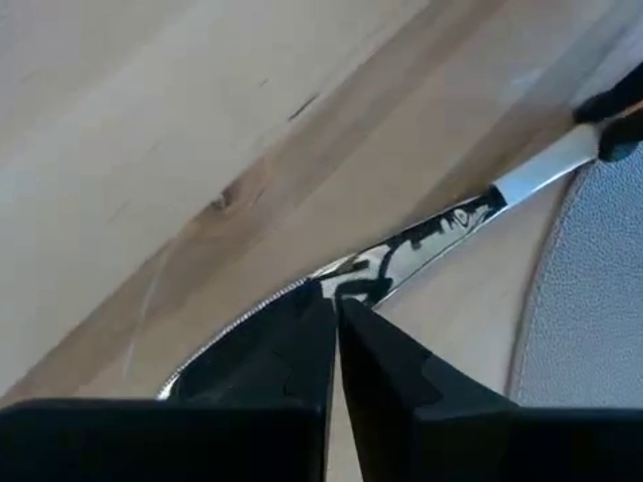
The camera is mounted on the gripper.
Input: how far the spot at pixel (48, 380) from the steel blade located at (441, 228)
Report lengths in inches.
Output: ~4.8 inches.
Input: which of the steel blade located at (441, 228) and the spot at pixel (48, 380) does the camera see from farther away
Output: The steel blade located at (441, 228).
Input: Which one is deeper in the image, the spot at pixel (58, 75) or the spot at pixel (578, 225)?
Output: The spot at pixel (578, 225).
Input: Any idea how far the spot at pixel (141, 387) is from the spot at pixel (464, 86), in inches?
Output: ~5.4 inches.
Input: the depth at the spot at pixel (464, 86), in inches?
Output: ~5.7 inches.
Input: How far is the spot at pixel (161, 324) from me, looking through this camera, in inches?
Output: ~4.7 inches.
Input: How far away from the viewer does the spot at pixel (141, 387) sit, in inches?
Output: ~4.6 inches.
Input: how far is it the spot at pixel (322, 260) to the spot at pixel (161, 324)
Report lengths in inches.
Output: ~2.0 inches.
